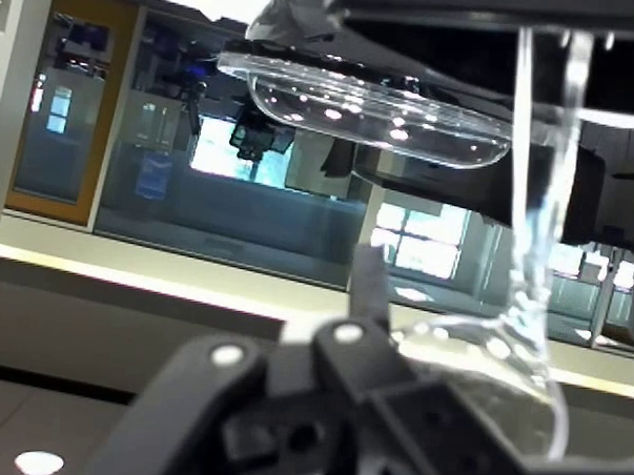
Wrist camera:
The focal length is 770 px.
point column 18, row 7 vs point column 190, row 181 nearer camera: point column 18, row 7
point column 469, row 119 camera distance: 0.47 m
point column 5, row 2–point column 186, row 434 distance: 2.78 m
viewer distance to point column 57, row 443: 4.02 m
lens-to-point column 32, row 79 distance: 4.89 m
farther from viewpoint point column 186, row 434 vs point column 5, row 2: point column 5, row 2
